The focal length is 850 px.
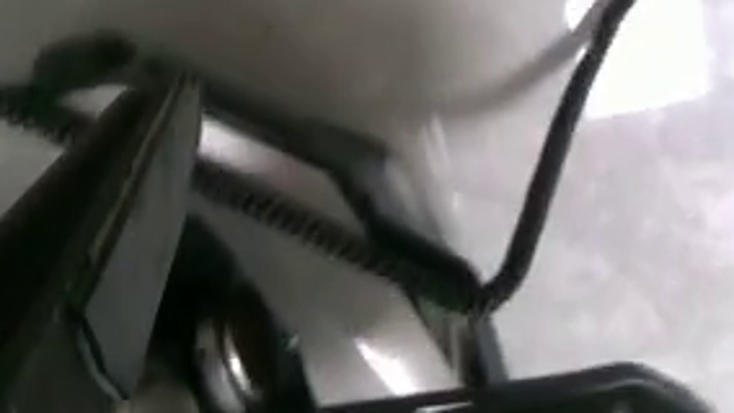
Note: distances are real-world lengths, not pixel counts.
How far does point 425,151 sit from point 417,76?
0.253 feet

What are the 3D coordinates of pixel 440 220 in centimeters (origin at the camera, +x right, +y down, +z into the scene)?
(7.5, 1.3, 85.0)

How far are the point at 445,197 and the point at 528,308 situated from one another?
0.15m

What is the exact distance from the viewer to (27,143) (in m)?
0.58

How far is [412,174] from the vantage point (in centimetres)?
82.8

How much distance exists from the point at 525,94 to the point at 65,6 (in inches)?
16.63

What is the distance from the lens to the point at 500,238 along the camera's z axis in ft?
2.78

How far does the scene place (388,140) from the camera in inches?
31.93

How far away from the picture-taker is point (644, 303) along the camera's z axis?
0.86 metres

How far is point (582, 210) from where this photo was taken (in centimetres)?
81.8

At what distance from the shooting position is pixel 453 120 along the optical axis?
79.4 cm

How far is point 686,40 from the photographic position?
72.5 cm

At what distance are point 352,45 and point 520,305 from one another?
319mm

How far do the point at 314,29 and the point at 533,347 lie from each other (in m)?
0.40

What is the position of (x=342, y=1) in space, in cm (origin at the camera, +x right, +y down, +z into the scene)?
(-2.1, -18.4, 75.0)

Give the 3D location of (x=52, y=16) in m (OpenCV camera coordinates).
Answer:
(-0.280, -0.173, 0.784)

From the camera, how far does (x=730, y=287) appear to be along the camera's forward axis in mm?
840
